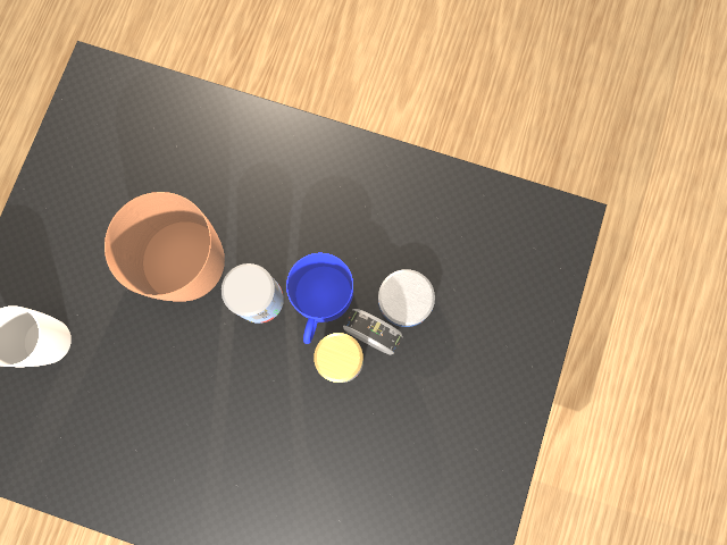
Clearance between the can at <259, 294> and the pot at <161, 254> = 2.6cm
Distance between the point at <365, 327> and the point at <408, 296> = 9.5cm
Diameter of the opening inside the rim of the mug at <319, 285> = 9.2cm
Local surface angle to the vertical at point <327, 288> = 90 deg
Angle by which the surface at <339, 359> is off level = 0 deg
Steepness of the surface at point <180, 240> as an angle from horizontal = 0 deg
